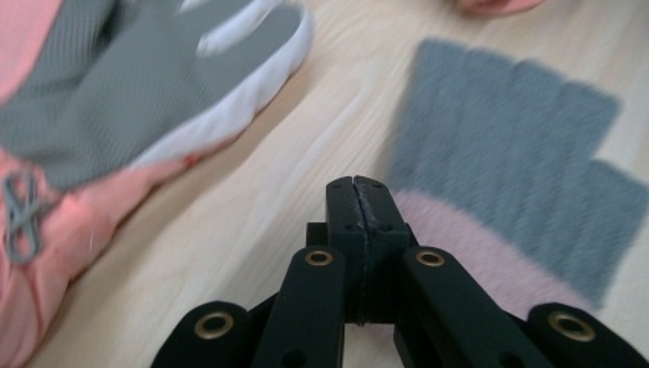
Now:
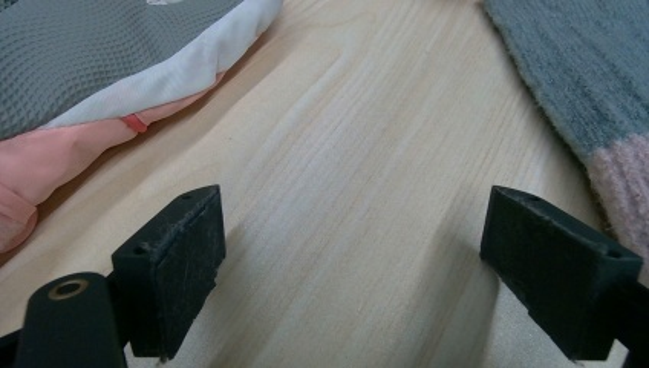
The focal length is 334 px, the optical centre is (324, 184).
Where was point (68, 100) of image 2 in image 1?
[143, 145]
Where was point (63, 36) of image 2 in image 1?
[137, 90]
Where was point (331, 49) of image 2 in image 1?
[350, 84]
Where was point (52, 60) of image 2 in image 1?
[131, 112]
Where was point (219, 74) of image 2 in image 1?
[256, 112]
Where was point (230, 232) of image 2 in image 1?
[266, 248]
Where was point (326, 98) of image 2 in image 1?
[345, 133]
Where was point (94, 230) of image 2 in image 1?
[159, 243]
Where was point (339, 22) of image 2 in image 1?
[357, 56]
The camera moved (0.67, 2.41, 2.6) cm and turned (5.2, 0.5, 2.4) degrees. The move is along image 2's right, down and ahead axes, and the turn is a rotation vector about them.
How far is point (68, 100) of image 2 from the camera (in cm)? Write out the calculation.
Same point in image 1: (143, 145)
Lens distortion: small
Without the rotation = (143, 145) rotated by (-5.2, -0.5, -2.4) degrees = (139, 183)
Shift in y = 183 - 100 = 83 px
Pixels from centre = 183 - 184 = -1 px
Depth = (focal length × move down - pixels from centre × move ahead) / shift = (334 × 2.41 - (-1) × 2.6) / 83 = (804.94 - (-2.6)) / 83 = 807.54 / 83 = 9.7 cm
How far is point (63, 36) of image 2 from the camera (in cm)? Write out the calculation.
Same point in image 1: (137, 90)
Lens distortion: small
Without the rotation = (137, 90) rotated by (-5.2, -0.5, -2.4) degrees = (134, 129)
Shift in y = 129 - 36 = 93 px
Pixels from centre = 129 - 184 = -55 px
Depth = (focal length × move down - pixels from centre × move ahead) / shift = (334 × 2.41 - (-55) × 2.6) / 93 = (804.94 - (-143)) / 93 = 947.94 / 93 = 10.2 cm
